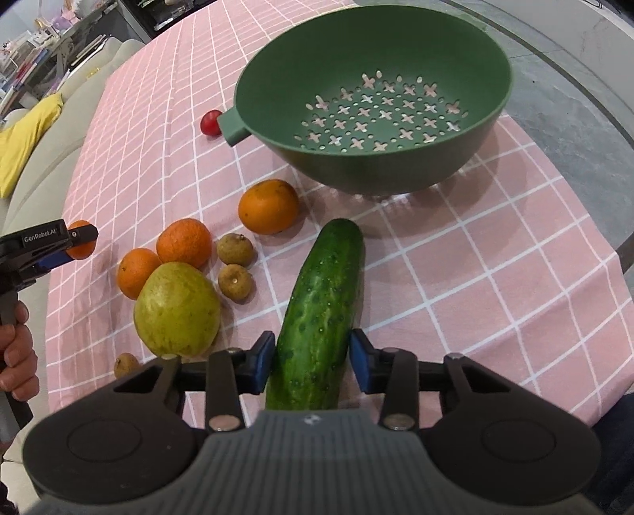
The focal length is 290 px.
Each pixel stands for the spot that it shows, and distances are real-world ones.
Straight-line distance, the point at <158, 469> to the point at <177, 418>: 0.017 m.
Between the point at <177, 418> and the point at <356, 144>, the more distant from the lens is the point at <356, 144>.
In the real scene, the point at <478, 205> and the point at <507, 91> are separated by 0.087 m, point to point.
For the point at <478, 205> versus the point at <536, 320>, the deeper object is the point at <478, 205>.
The estimated distance from the point at <356, 144> to the point at <536, 320> is 0.195 m.
The range from the camera to the point at <507, 91> is 0.121 m.
The camera is separated from the point at <429, 225> by 0.194 m.
